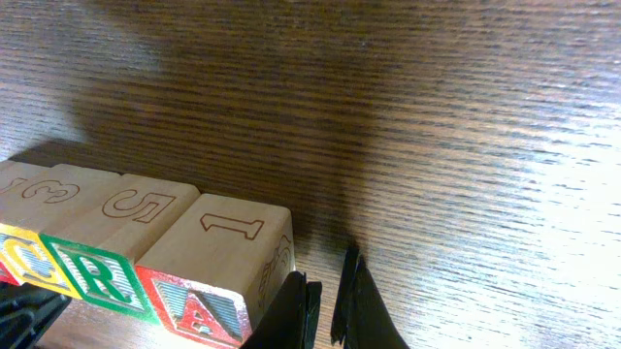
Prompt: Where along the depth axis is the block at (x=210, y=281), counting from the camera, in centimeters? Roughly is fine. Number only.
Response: 7

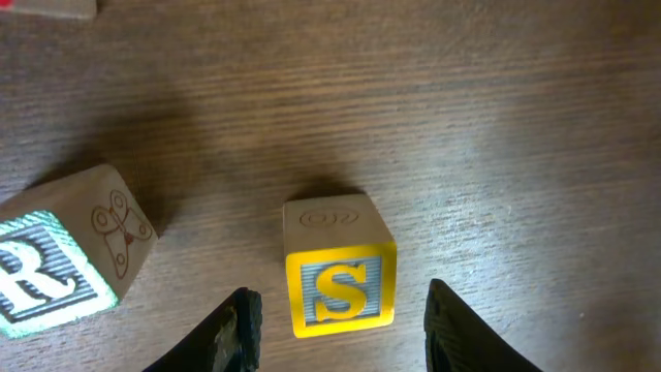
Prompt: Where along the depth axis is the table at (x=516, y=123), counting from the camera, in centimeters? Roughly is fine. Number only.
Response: 11

